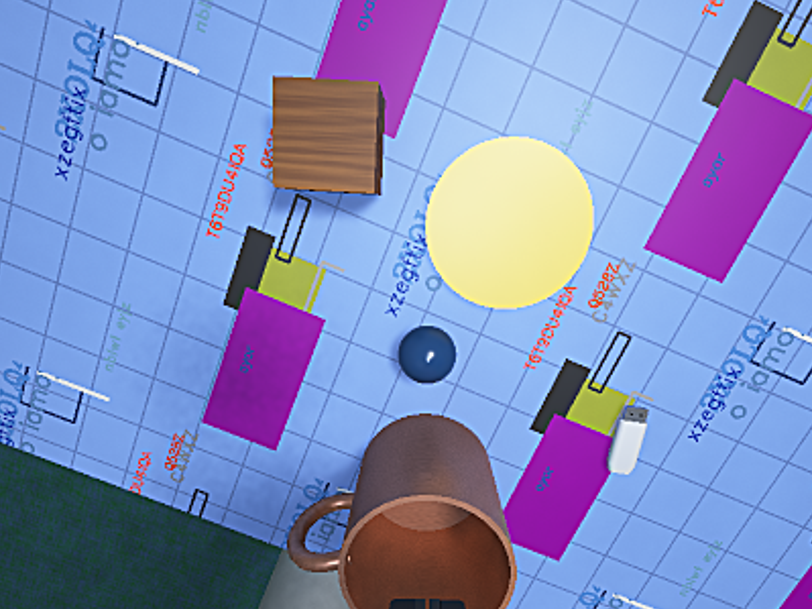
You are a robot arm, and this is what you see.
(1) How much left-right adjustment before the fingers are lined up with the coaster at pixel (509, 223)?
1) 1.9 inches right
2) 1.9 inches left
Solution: 1
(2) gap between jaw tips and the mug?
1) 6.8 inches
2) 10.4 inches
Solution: 2
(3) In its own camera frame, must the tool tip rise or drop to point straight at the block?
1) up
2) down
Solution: 1
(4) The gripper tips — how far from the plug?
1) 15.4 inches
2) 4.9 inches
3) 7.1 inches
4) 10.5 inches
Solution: 4
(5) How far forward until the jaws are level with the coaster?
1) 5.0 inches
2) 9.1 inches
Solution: 2
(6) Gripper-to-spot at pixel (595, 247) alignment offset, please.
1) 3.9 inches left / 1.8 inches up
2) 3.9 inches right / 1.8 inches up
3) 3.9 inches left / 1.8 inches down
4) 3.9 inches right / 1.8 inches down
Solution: 2
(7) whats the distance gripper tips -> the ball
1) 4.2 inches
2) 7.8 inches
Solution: 2
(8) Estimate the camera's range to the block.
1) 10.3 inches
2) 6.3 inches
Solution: 1
